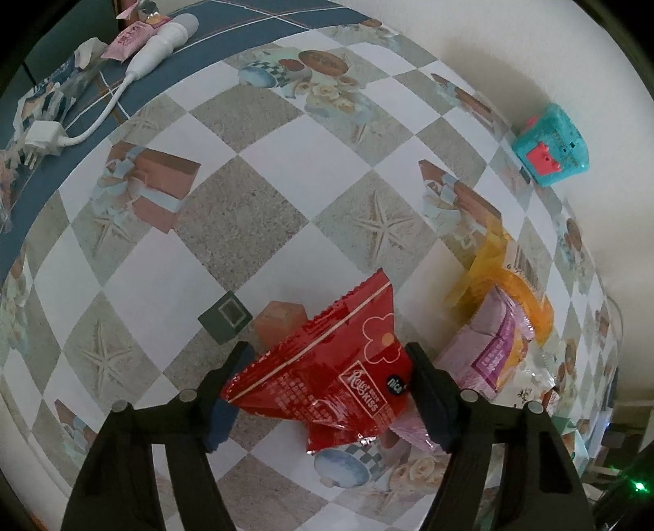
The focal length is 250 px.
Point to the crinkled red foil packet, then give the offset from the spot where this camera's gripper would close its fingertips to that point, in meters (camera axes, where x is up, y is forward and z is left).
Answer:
(327, 368), offset (0.005, -0.048, -0.001)

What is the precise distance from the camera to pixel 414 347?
0.100m

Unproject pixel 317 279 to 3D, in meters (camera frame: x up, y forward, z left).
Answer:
(0.001, 0.138, 0.005)

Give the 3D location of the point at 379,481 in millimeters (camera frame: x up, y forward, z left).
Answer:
(-133, 125, -36)

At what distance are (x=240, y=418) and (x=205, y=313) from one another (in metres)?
0.061

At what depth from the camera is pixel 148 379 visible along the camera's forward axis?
0.108m

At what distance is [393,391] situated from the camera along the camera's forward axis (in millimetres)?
91

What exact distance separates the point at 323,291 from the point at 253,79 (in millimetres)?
182

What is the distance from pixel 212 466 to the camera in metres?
0.106

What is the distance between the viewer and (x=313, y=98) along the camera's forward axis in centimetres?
15.9

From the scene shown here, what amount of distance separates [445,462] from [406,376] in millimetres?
121

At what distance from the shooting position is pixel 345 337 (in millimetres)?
86

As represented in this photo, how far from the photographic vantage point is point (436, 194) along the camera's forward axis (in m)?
0.166

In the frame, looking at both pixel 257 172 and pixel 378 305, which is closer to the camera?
pixel 378 305

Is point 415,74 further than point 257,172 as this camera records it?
Yes

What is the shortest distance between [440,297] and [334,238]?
0.080 m

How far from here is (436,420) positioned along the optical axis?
0.068 metres

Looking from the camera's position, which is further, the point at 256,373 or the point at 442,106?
the point at 442,106
